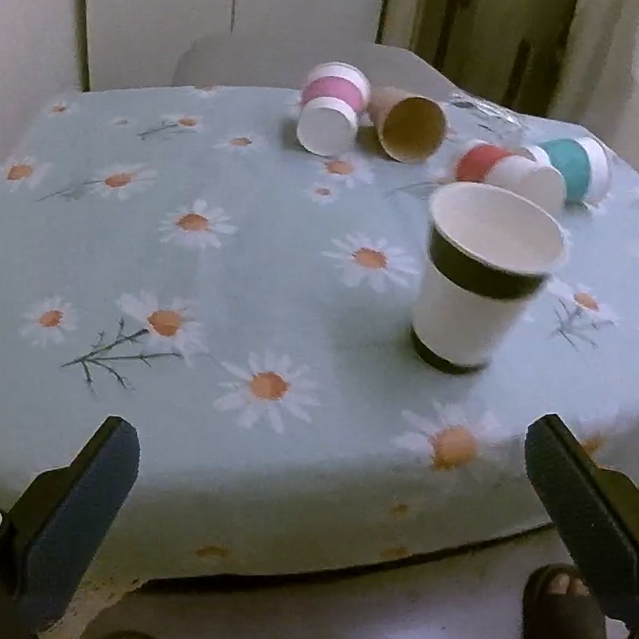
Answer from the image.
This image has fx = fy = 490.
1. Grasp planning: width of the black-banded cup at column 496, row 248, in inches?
I'd estimate 2.3 in.
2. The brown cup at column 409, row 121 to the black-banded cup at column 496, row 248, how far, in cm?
My estimate is 28.2 cm.
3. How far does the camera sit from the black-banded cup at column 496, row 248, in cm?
The black-banded cup at column 496, row 248 sits about 22.0 cm away.
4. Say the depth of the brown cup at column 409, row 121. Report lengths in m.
Roughly 0.461 m.
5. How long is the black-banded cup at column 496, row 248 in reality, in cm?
Probably 10.3 cm.
